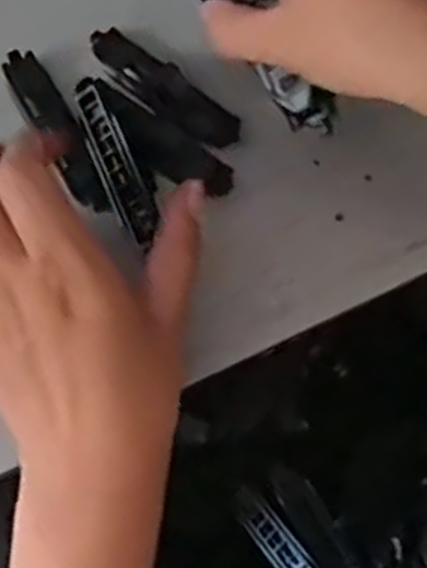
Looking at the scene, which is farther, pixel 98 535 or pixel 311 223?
pixel 311 223

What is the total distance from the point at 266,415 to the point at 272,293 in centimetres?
16.4

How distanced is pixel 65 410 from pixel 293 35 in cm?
15.5

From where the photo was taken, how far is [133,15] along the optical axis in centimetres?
39.8

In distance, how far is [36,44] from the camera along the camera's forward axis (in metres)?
0.40

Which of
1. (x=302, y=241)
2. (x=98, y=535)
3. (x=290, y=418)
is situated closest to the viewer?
(x=98, y=535)

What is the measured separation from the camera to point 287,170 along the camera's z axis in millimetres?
391

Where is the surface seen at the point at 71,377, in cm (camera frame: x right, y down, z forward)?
(-4.9, 3.2, 30.7)

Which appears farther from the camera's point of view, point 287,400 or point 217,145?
point 287,400

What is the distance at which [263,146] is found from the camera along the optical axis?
0.39m

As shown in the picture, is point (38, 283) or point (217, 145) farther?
point (217, 145)

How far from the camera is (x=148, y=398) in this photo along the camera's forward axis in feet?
1.05

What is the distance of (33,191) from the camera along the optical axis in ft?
0.98

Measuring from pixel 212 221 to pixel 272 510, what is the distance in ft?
0.70

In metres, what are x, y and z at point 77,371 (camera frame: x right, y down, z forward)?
(-0.047, 0.030, 0.307)

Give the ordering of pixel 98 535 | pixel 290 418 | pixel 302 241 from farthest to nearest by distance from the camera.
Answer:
pixel 290 418 > pixel 302 241 > pixel 98 535

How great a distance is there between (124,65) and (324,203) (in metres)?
0.11

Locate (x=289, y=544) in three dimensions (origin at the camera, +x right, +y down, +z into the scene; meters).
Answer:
(0.041, 0.145, 0.519)

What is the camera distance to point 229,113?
39.2 cm

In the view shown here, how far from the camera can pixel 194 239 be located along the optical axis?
33.5cm

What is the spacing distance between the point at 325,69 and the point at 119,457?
0.506 feet

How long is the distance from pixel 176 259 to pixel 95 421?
0.07m

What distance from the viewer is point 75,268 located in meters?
0.30
